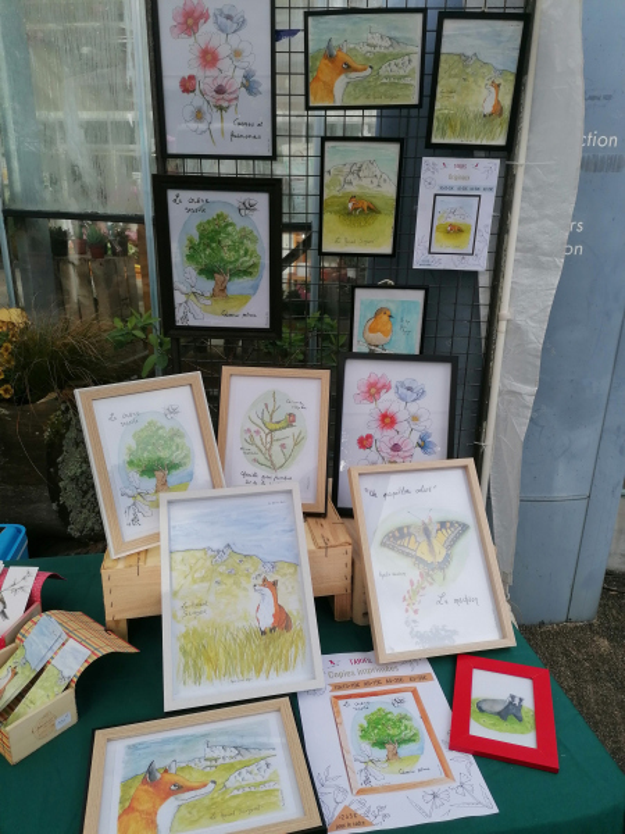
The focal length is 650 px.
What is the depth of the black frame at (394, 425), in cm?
126.7
